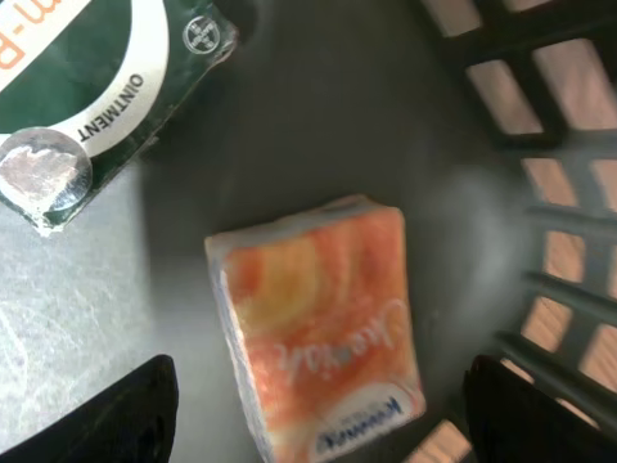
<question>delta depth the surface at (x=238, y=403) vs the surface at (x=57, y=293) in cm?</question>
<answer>2.3</answer>
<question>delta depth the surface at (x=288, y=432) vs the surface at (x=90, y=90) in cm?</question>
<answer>3.0</answer>
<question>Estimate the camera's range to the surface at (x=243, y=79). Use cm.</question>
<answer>11.8</answer>
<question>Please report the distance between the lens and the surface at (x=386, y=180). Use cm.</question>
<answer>13.6</answer>
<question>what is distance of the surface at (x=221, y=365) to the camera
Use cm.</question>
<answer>13.6</answer>
